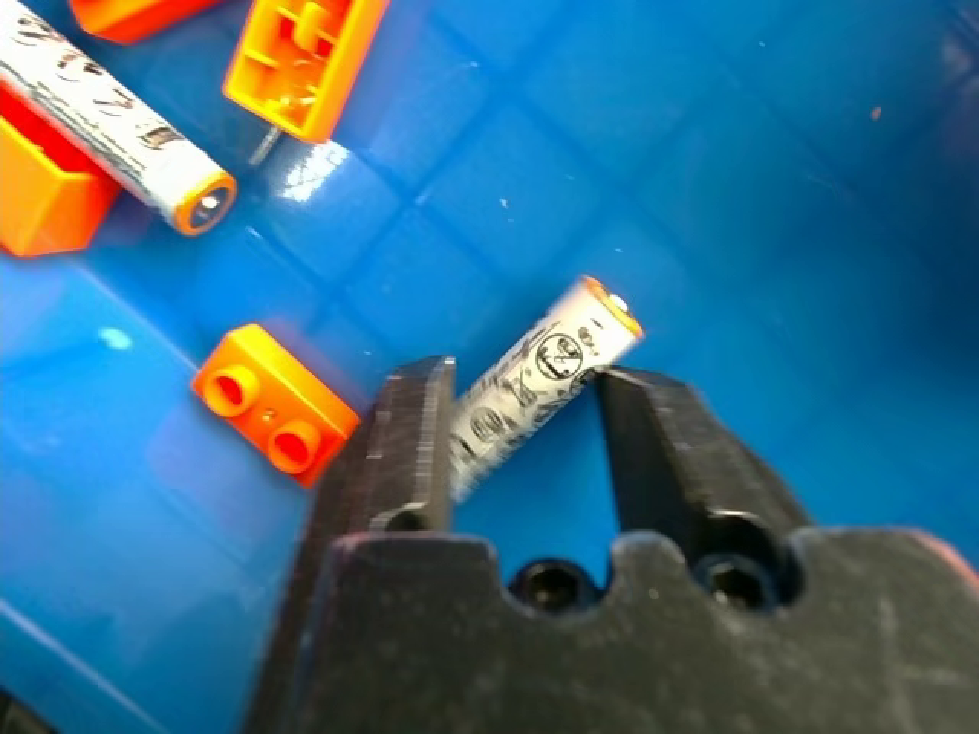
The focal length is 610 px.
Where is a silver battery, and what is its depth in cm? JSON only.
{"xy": [537, 379], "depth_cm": 11.3}
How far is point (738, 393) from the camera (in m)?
0.120
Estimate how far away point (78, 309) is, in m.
0.122
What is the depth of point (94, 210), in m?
0.120
